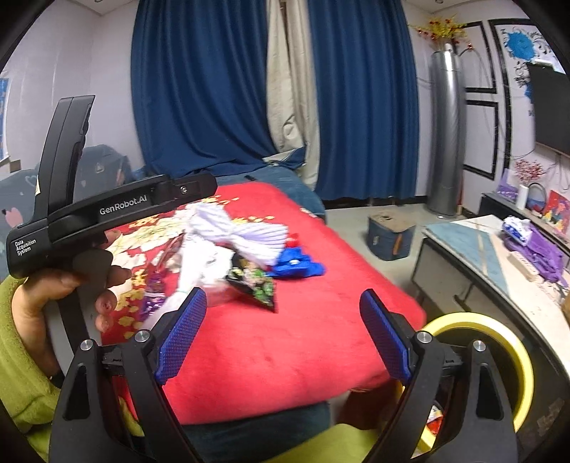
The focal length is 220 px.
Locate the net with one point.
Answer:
[242, 232]

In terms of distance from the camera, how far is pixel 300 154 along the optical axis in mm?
1623

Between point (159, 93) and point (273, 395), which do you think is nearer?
point (273, 395)

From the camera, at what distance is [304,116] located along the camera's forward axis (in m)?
1.551

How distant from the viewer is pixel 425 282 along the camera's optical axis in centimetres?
76.4

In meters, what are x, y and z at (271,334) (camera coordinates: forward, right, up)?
(0.218, -0.013, -0.109)

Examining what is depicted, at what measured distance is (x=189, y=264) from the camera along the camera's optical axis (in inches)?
10.01

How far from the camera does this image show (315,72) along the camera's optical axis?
4.910ft

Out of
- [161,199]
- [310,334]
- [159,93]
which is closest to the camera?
[161,199]

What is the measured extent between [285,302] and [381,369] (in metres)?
0.150

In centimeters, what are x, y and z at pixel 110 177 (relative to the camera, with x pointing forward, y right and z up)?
(131.1, -140.0, 45.3)

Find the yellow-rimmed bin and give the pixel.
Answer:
(499, 342)

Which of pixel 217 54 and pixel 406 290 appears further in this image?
pixel 217 54

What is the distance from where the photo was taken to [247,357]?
195 millimetres

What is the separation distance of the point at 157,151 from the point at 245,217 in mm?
1430

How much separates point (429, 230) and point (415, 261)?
62.4cm

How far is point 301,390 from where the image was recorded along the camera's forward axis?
174 millimetres

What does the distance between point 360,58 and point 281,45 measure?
2.343 feet

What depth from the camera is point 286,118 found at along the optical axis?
1.541 metres
